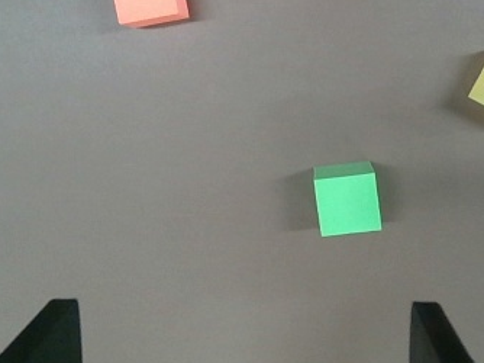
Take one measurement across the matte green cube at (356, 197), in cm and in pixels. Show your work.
True span ≈ 6.3 cm
Edge pixels: (316, 202), (378, 195)
Span in the image = sqrt((378 - 316)^2 + (202 - 195)^2) = 62 px
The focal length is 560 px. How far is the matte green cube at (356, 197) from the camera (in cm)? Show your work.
Distance from the camera = focal length * true span / span in the image = 560 * 6.3 / 62 = 56.9 cm
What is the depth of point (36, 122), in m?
0.624
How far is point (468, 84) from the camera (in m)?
0.610
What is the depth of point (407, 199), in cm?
62.6
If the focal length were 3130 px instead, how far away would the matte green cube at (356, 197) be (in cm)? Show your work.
Distance from the camera = focal length * true span / span in the image = 3130 * 6.3 / 62 = 318.0 cm
